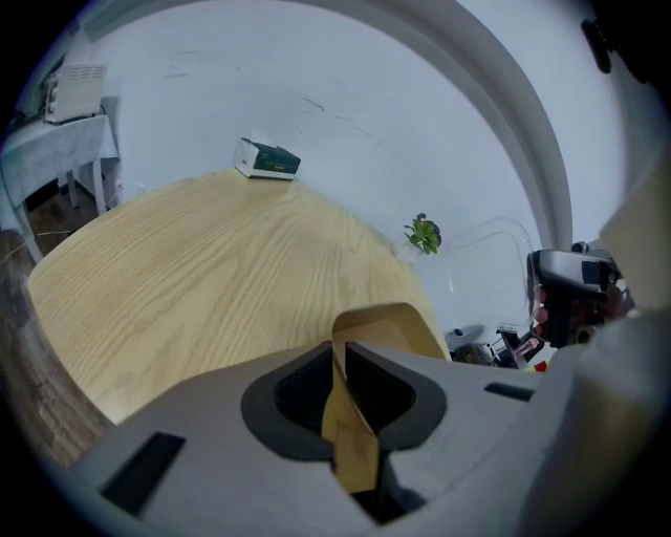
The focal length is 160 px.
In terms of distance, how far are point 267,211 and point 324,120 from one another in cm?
37.3

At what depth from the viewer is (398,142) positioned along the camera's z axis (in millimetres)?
410

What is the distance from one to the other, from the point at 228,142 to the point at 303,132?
27.2 cm

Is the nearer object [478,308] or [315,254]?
[315,254]

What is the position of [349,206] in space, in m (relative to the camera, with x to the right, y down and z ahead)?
(0.042, -0.212, 0.544)

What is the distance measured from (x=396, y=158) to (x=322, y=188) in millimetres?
267

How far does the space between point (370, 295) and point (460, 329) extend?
136.5 centimetres

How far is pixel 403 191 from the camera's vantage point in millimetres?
506

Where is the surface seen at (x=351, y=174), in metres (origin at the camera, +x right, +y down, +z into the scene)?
(0.045, -0.301, 0.480)

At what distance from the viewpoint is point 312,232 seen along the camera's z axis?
0.301 meters

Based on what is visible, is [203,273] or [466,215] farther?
[466,215]

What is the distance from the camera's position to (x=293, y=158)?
379 millimetres

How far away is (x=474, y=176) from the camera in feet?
1.456

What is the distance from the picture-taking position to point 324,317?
0.181 m

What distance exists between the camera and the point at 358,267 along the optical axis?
0.302 metres

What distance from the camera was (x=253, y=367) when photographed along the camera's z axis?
0.231 ft

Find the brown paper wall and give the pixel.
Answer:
(354, 456)

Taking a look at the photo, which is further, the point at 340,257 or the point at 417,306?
the point at 417,306
